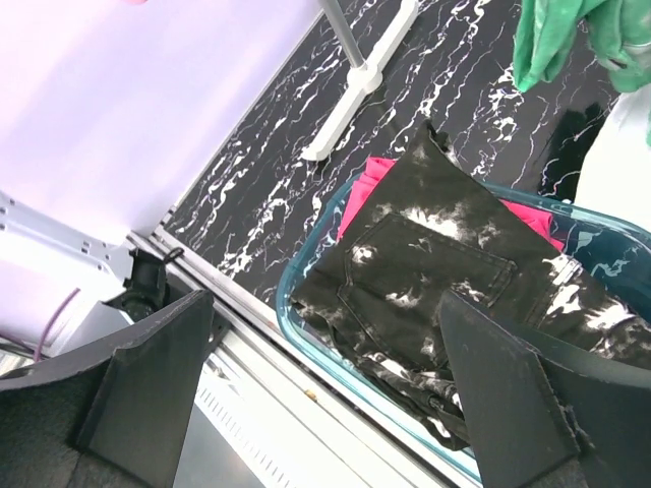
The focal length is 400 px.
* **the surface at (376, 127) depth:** 65 cm.
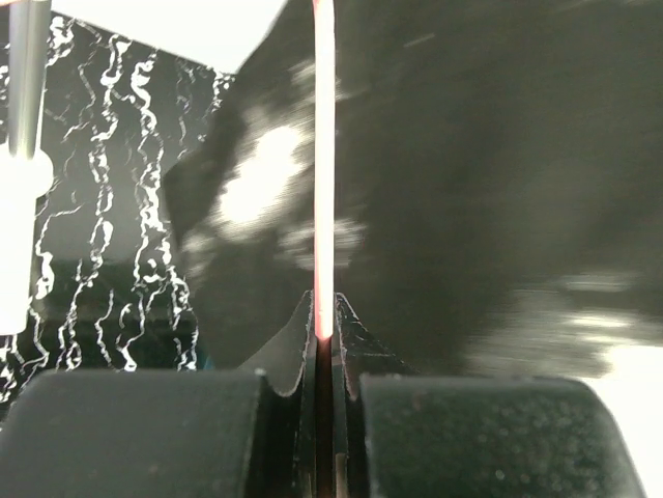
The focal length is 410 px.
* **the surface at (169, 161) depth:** 58 cm.
